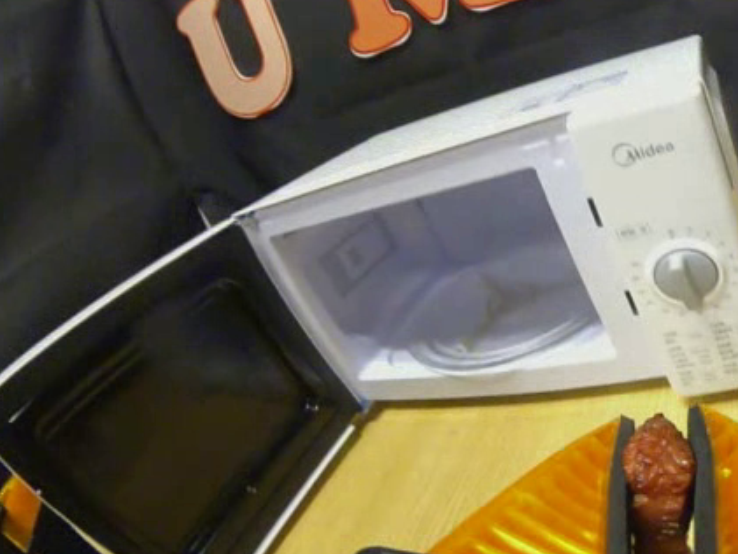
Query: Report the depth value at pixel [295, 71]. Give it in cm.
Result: 89.0 centimeters.
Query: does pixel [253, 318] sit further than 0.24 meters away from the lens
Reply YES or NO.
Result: YES.
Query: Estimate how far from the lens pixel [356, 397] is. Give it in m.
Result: 0.535 meters.
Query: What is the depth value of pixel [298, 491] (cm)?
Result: 44.4 centimeters.
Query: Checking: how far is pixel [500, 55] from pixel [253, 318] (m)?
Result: 0.507 meters.
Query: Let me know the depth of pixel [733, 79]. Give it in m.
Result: 0.532 meters.
